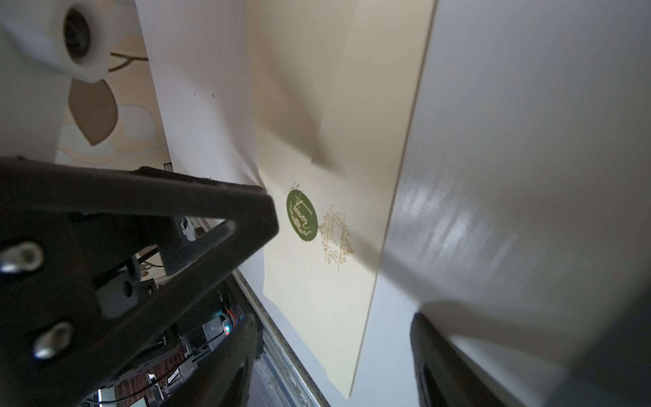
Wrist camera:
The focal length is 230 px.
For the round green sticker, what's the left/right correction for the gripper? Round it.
2 centimeters left
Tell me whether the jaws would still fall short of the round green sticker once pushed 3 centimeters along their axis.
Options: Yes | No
Yes
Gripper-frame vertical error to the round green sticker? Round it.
2 centimeters up
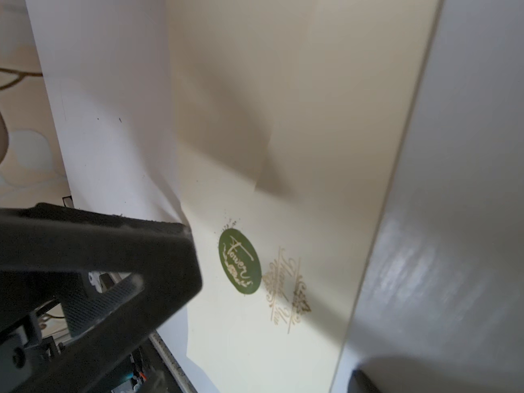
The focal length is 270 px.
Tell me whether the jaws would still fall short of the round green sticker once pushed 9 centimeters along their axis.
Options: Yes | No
No
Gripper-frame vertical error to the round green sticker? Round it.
2 centimeters up
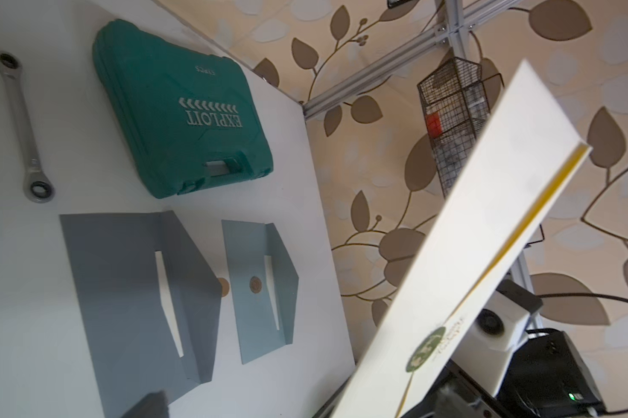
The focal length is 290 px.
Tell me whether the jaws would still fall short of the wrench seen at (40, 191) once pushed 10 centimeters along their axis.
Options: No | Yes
Yes
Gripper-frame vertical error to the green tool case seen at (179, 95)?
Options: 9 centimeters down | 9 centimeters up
9 centimeters up
